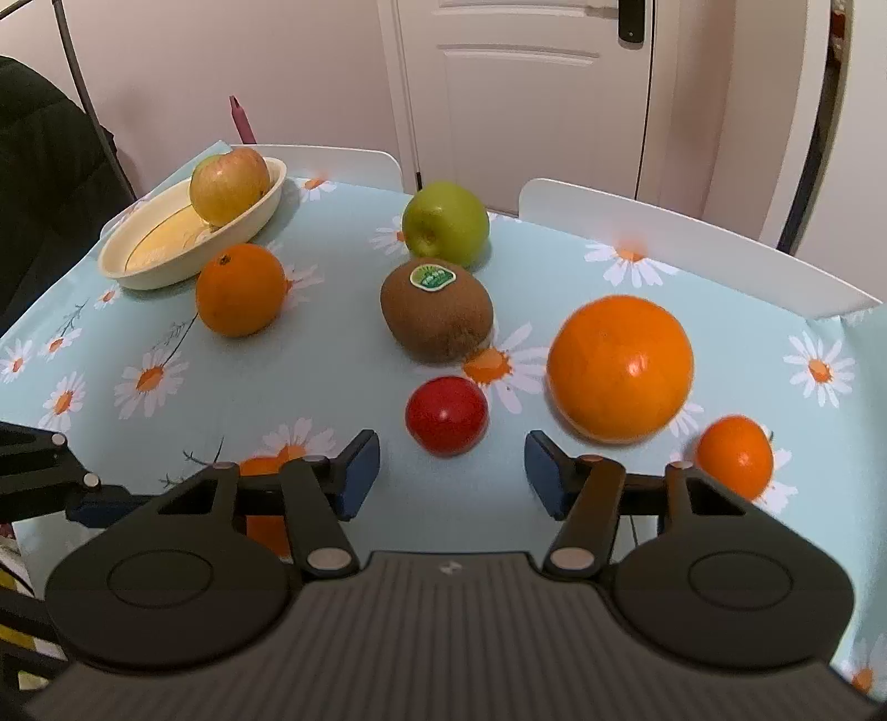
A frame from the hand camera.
The large orange at pixel (620,359) is at a depth of 5.4 in.
A gripper closing on the kiwi at pixel (438,326) needs an opening of about 1.9 in.
In this image, the depth of the kiwi at pixel (438,326) is roughly 7.1 in.
